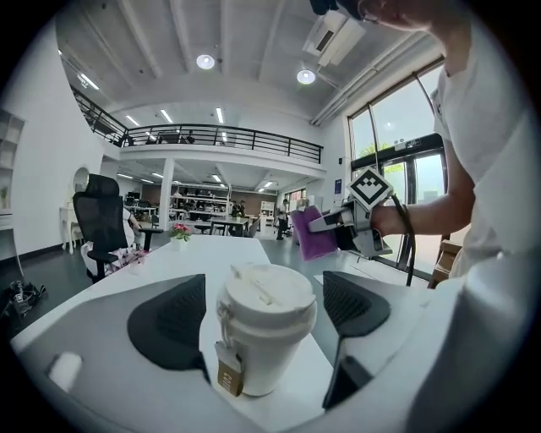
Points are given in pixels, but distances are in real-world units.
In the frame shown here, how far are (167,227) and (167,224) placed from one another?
0.122 metres

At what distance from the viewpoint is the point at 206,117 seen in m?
5.231

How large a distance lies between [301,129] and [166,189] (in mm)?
5334

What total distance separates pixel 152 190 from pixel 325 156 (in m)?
9.425

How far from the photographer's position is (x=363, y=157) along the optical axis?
3.032 m

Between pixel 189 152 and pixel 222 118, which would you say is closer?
pixel 189 152

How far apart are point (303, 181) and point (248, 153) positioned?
313.8cm

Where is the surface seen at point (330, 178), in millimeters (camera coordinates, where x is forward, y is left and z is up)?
(4117, -2256, 1244)

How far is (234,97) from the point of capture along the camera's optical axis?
12.730 ft

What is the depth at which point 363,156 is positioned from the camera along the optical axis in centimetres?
313.7

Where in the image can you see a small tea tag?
[228,374]

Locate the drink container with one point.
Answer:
[265, 328]

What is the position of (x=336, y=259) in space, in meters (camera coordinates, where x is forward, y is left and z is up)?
(2.835, -1.716, -1.117)

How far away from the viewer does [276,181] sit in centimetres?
619.0

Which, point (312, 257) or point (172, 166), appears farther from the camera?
point (172, 166)

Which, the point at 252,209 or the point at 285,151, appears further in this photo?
the point at 252,209

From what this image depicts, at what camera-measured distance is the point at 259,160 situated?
3941 millimetres

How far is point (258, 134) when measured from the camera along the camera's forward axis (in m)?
4.172

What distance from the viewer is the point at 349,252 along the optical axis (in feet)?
11.146
